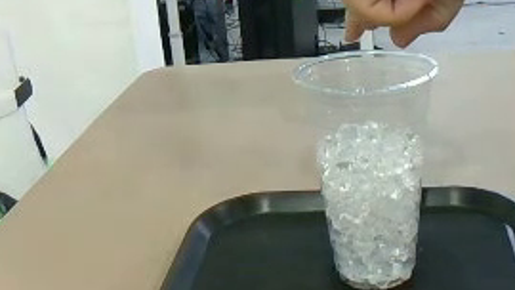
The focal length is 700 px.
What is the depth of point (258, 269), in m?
0.47
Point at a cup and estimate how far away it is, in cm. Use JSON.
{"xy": [369, 96], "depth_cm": 39.7}
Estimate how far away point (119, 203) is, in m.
0.59
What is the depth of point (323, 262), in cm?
47.7
